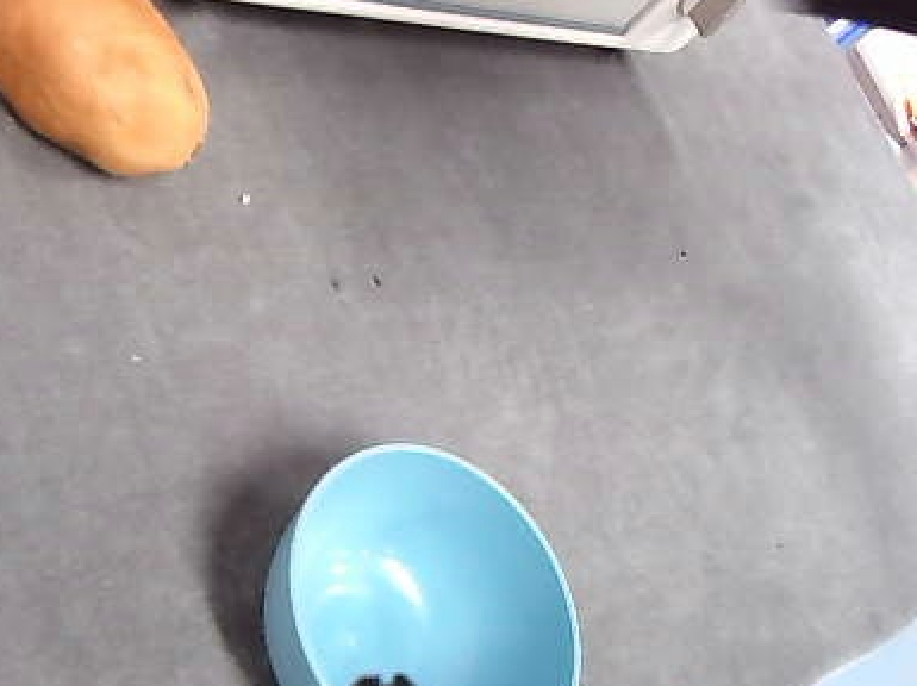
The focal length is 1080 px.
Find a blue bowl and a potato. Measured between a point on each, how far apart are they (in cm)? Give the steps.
Blue bowl: pixel (408, 570), depth ≈ 41.6 cm
Potato: pixel (75, 46), depth ≈ 38.1 cm
Difference in the image plane ≈ 22.1 cm
Depth difference = 41.6 - 38.1 = 3.5 cm
Total distance = √(difference in the image plane² + depth difference²) = √(22.1² + 3.5²) = 22.4 cm
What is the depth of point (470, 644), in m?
0.411
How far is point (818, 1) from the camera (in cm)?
19.7
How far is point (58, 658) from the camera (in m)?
0.339
